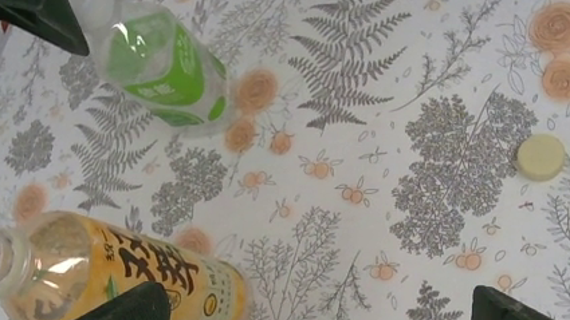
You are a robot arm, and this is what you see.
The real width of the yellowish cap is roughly 1.2 inches.
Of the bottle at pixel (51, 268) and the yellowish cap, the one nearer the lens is the bottle.
